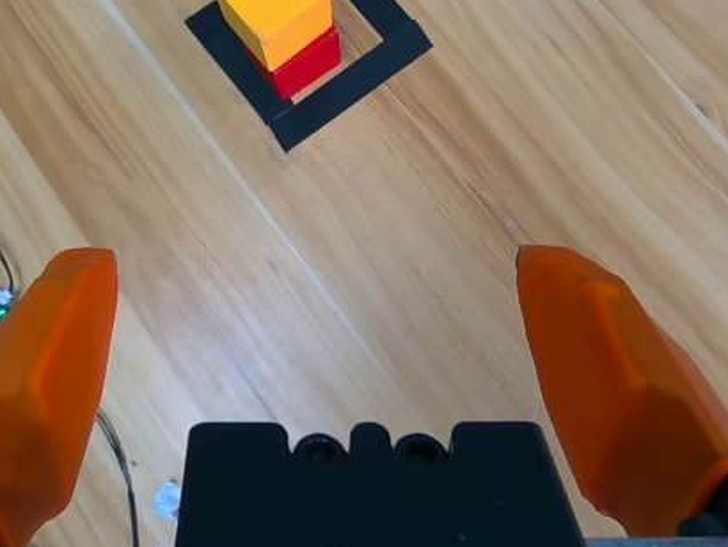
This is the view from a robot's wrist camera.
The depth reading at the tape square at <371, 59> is 38.8 centimetres.
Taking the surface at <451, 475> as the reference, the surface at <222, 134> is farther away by 30.3 centimetres.
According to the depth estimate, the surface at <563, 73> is 38.6 centimetres from the camera.
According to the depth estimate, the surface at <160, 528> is 35.9 centimetres from the camera.
